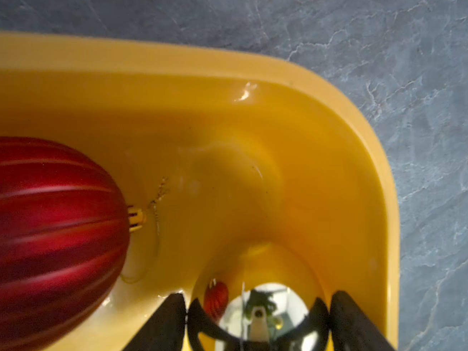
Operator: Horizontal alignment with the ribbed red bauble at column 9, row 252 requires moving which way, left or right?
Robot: Left
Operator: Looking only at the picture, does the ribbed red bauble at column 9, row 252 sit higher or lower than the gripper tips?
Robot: Higher
